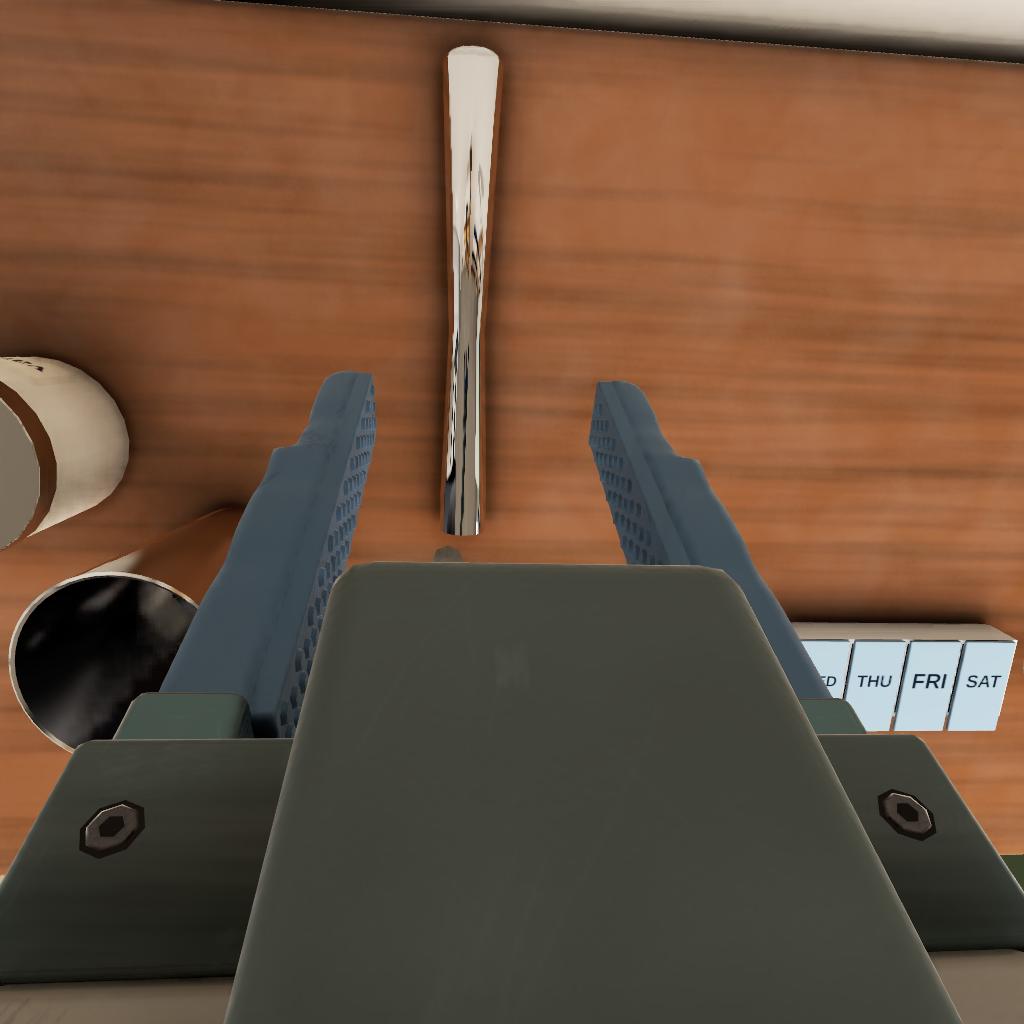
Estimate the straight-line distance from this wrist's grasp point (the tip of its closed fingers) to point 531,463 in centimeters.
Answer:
19.8

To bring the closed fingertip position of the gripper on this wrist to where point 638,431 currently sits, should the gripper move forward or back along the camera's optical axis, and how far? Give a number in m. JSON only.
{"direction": "back", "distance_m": 0.025}

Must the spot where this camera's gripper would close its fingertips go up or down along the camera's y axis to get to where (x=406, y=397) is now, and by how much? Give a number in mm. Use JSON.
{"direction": "up", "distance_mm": 34}

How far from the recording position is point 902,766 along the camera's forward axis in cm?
6.4

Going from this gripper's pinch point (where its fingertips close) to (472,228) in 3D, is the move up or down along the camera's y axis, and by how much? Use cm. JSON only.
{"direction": "up", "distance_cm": 10.4}

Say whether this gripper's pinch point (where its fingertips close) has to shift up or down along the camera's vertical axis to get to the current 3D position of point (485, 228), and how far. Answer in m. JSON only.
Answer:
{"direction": "up", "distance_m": 0.105}

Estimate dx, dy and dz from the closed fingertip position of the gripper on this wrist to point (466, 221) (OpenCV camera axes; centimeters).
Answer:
(-1.4, -10.7, 14.3)

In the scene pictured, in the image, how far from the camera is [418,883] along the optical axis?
1.23 inches

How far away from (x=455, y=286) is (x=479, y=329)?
22 mm

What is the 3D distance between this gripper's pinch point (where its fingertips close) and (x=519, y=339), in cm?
19.2

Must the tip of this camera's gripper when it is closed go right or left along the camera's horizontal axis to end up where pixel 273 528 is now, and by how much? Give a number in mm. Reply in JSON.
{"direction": "left", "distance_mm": 30}

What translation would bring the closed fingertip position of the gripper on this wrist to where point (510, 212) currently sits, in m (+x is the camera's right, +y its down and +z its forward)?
(0.006, -0.121, 0.165)

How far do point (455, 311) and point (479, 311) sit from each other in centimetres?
1.1

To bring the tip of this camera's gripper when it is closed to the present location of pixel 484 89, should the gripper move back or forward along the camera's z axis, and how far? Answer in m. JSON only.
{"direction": "forward", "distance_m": 0.128}

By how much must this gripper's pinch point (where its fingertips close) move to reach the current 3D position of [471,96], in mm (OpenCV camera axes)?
(-11, -155, 128)

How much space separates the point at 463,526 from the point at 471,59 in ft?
0.68

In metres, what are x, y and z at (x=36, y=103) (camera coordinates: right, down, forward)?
(-0.214, -0.184, 0.306)

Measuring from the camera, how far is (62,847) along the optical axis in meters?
0.05

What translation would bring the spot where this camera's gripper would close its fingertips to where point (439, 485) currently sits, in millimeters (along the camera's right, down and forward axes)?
(-32, 11, 197)

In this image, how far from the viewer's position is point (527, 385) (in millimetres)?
353
